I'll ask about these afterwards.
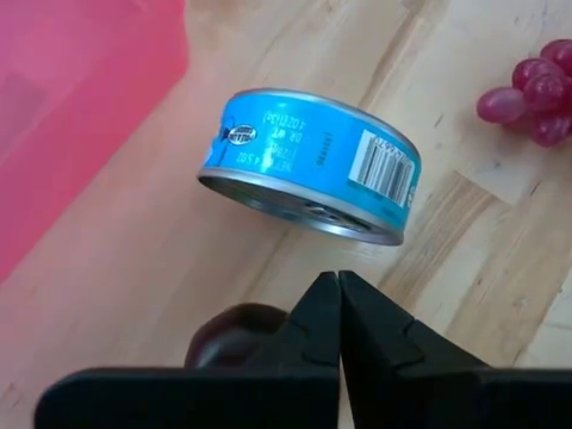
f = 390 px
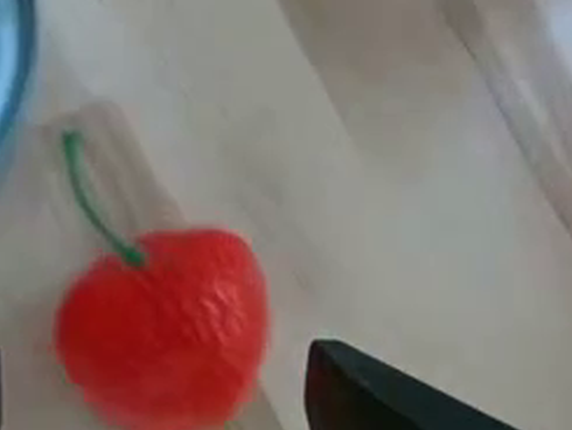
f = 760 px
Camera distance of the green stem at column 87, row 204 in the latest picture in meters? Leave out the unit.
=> 0.155
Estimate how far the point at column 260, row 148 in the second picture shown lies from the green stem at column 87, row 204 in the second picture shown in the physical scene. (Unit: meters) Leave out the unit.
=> 0.040
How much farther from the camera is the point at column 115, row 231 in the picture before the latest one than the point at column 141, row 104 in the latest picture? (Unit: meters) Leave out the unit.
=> 0.038
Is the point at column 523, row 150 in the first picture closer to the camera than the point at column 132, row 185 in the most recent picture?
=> Nope
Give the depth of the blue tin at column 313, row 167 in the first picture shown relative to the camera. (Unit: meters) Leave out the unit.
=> 0.118
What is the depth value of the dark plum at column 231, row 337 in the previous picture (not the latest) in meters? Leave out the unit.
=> 0.157
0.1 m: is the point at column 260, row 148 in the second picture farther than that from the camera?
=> Yep
